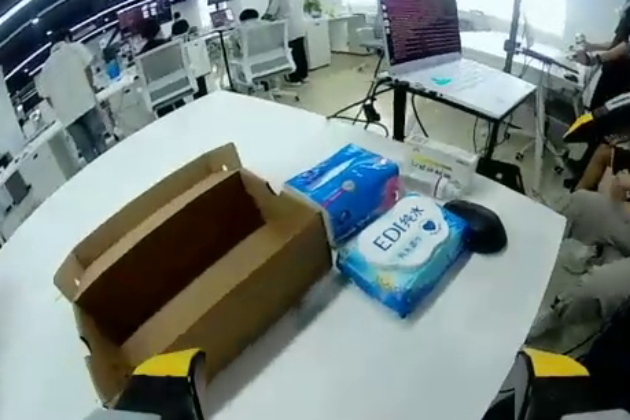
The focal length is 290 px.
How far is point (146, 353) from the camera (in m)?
0.261
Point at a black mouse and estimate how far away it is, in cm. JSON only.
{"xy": [486, 234], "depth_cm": 34.3}
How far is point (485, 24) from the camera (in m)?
2.838
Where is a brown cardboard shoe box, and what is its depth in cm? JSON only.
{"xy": [209, 257], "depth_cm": 35.9}
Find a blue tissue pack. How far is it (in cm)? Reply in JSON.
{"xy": [398, 258], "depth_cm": 28.4}
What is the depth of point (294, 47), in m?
2.824
